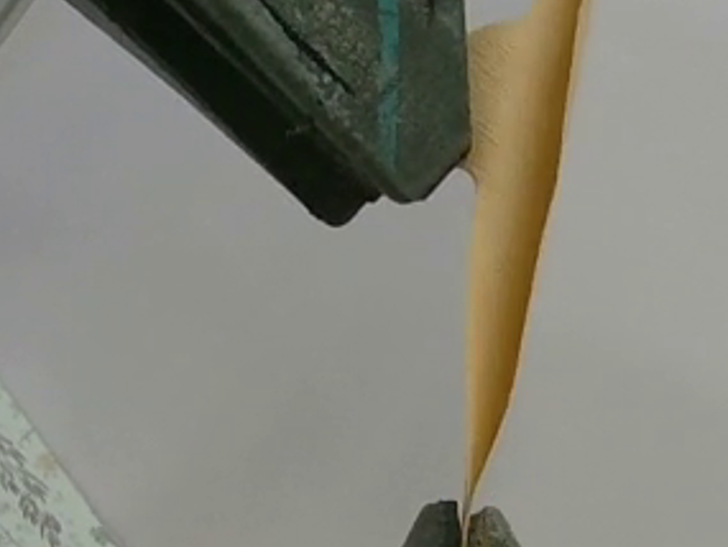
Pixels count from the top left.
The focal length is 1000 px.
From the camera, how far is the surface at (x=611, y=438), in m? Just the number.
0.621

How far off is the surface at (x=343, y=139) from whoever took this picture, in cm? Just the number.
11.6

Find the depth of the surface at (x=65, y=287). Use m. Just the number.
0.808

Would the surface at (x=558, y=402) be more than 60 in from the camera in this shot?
No.

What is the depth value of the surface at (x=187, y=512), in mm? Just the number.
762

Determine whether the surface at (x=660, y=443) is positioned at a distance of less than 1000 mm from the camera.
Yes.

